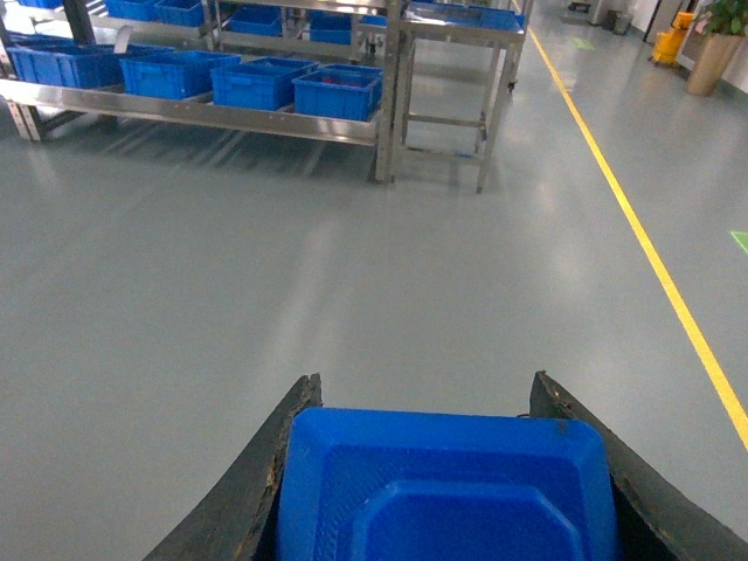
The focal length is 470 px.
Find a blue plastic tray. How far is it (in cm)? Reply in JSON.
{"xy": [336, 94], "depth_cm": 213.2}
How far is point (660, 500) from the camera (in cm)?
6.4
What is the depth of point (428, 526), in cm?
6.0
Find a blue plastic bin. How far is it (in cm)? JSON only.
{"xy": [172, 75], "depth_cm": 224.4}
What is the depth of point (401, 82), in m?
2.19
